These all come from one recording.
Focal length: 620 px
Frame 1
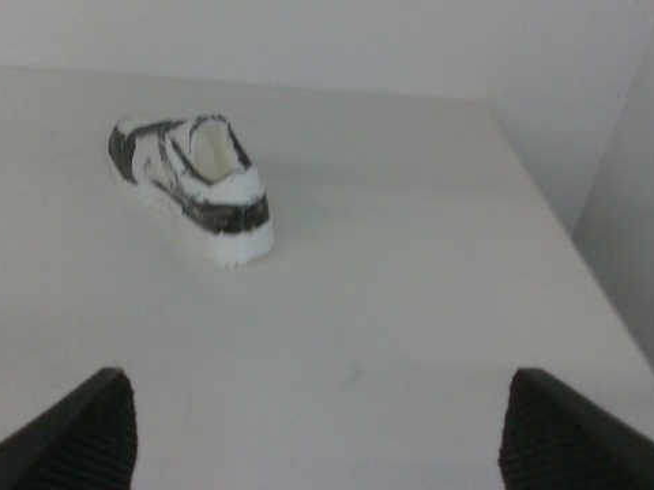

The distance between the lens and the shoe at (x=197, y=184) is 353 mm.
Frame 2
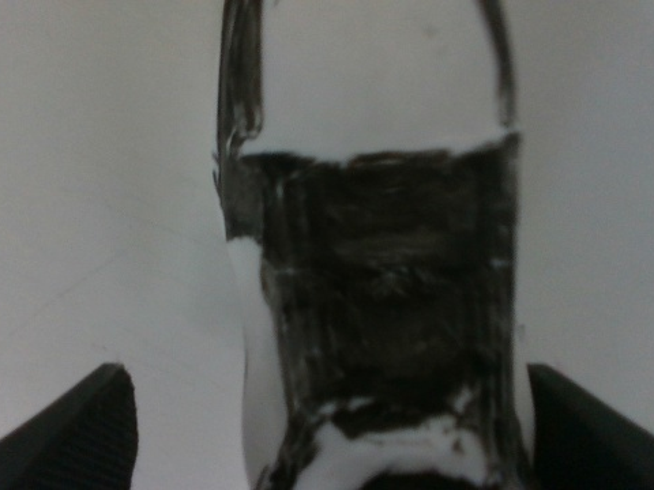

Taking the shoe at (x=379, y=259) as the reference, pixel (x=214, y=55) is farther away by 55 mm.
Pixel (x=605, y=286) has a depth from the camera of 159 mm.
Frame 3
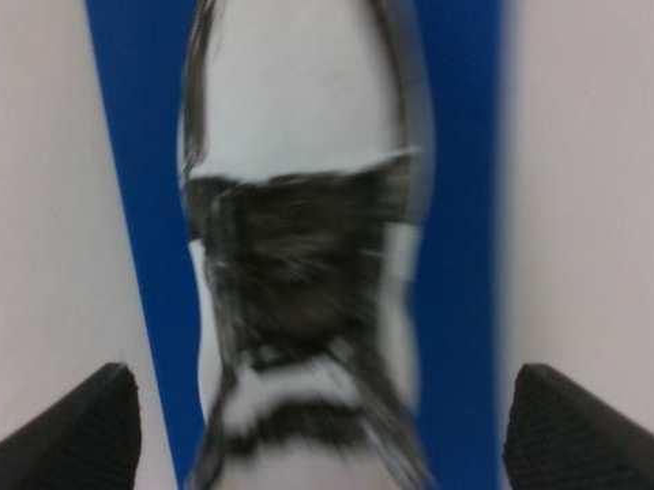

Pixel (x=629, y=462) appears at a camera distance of 84 mm.
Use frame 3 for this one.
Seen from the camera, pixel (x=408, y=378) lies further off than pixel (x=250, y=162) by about 70 mm.
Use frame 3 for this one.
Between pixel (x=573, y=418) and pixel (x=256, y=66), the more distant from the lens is pixel (x=256, y=66).
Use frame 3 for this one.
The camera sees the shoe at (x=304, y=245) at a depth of 124 mm.
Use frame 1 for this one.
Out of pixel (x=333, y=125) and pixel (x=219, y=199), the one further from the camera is pixel (x=333, y=125).
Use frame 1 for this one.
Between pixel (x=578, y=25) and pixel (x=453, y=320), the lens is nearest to pixel (x=453, y=320).
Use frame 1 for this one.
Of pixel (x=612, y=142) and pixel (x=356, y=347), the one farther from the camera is pixel (x=612, y=142).
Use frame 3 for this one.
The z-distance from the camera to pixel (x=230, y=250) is 124 mm.
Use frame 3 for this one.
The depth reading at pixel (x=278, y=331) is 126 mm.
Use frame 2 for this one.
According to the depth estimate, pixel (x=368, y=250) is 83 mm from the camera.
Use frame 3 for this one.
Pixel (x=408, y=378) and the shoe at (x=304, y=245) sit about 84 mm from each other.
